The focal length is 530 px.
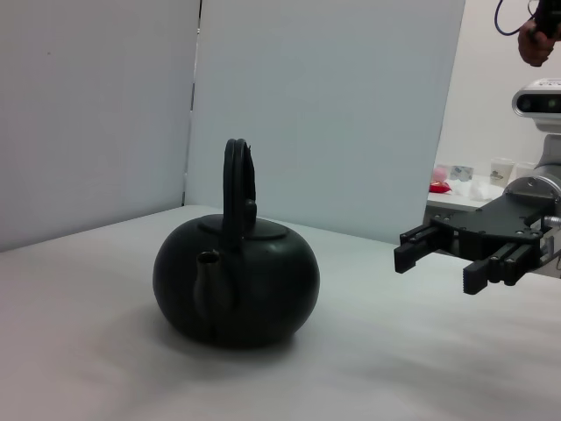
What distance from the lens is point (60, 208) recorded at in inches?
24.87

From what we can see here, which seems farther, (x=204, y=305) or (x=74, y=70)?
(x=74, y=70)

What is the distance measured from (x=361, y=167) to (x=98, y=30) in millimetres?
407

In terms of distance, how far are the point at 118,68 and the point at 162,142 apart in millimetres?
154

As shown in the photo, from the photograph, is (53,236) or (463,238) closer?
(463,238)

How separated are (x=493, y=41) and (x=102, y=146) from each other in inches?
67.70

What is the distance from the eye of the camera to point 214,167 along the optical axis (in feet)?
2.916

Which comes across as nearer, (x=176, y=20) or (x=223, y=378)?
(x=223, y=378)

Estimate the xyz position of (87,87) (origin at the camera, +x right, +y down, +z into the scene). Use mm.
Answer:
(-221, -148, 634)

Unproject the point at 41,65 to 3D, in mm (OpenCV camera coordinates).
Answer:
(-243, -154, 562)

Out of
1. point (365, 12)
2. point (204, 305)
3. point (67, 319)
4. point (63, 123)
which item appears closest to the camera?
point (204, 305)

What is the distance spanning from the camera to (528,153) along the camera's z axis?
1.982 meters

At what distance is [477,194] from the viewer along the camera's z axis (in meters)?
1.805

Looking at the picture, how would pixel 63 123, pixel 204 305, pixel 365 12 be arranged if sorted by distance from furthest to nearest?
1. pixel 365 12
2. pixel 63 123
3. pixel 204 305

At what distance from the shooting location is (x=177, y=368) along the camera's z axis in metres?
0.366

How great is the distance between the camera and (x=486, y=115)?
6.617 ft

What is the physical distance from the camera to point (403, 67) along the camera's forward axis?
2.501 feet

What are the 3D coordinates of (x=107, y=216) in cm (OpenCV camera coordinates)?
(-22.5, 0.5, 72.0)

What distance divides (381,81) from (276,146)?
0.188 m

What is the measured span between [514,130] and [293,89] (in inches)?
57.12

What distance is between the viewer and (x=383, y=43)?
0.764 metres

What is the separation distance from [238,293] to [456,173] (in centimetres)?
185.9

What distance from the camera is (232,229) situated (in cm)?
37.7
